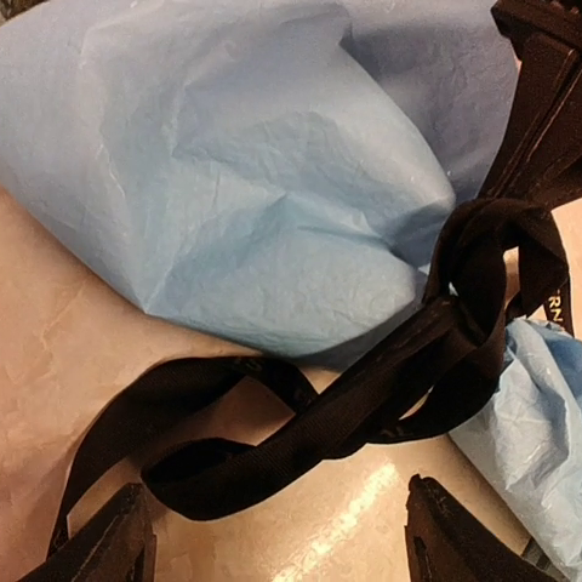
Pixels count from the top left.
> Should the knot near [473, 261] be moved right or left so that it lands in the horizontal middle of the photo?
left
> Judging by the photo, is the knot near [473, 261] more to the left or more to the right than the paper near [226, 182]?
right
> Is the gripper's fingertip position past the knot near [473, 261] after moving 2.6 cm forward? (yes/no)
no
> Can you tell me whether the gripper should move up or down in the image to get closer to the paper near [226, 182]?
up
